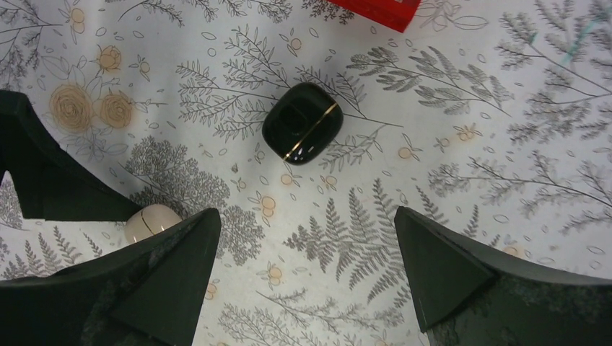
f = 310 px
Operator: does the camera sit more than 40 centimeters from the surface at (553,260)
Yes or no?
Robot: no
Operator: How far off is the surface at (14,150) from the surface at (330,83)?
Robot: approximately 19.7 centimeters
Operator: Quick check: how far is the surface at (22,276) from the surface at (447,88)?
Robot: approximately 40.9 centimeters
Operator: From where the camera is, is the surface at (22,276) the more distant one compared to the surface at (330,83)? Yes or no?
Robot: yes
